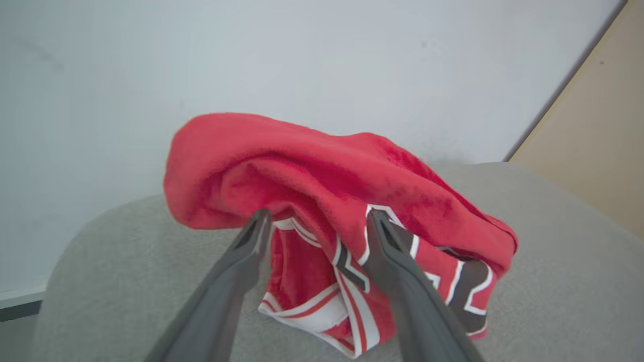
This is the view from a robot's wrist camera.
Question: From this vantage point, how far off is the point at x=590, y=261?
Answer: The depth is 296 mm.

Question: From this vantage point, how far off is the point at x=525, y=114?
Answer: The depth is 757 mm.

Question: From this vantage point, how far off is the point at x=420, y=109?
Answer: The depth is 541 mm.

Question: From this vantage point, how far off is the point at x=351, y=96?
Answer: The depth is 445 mm.

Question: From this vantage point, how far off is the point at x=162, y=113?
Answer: The depth is 327 mm.

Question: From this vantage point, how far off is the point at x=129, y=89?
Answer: The depth is 291 mm.

